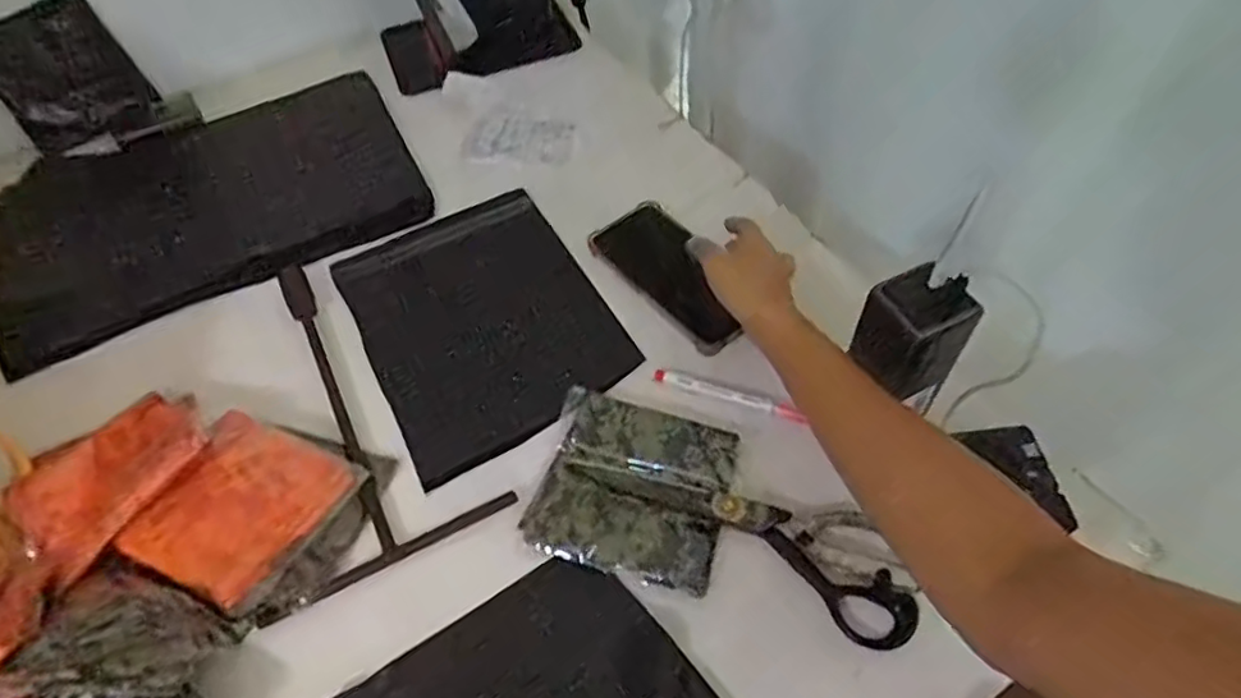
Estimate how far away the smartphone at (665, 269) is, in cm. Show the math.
Opposite edges: (616, 219), (740, 334)
Actual size across the view ≈ 14.6 cm
Apparent size = √((740 − 616)² + (334 − 219)²) = 169 px
Focal length ≈ 720 px
Depth = focal length × actual size ÷ apparent size = 720 × 14.6 ÷ 169 = 62.2 cm
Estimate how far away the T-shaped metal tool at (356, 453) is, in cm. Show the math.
Opposite edges: (287, 266), (287, 616)
Actual size across the view ≈ 27.3 cm
Apparent size = 616 − 266 = 350 px
Depth = focal length × actual size ÷ apparent size = 720 × 27.3 ÷ 350 = 56.2 cm
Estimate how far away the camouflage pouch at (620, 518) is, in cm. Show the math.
Opposite edges: (540, 481), (720, 532)
Actual size across the view ≈ 13.1 cm
Apparent size = √((720 − 540)² + (532 − 481)²) = 187 px
Depth = focal length × actual size ÷ apparent size = 720 × 13.1 ÷ 187 = 50.4 cm
